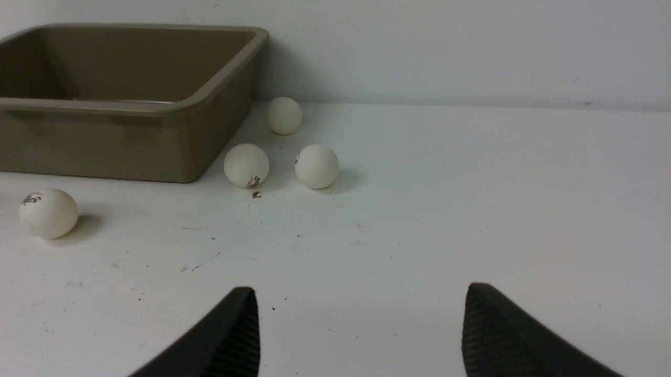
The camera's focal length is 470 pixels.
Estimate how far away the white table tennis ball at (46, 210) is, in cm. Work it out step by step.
Actual size ~ 3.9 cm
Endpoints: (30, 194), (67, 232)
Size in pixels = sqrt((67 - 30)**2 + (232 - 194)**2) = 53 px
Distance from the camera = focal length * actual size / size in pixels = 470 * 3.9 / 53 = 34.6 cm
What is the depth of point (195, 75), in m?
0.573
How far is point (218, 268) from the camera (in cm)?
35.2
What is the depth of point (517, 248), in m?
0.361
